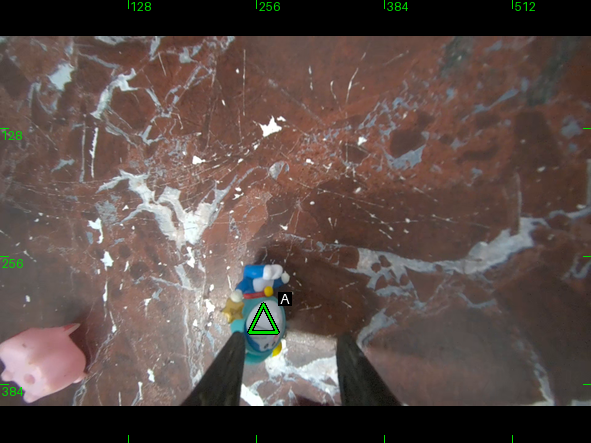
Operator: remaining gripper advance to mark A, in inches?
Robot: 0.4 inches.
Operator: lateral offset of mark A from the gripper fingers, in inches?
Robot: Left by 0.4 inches.
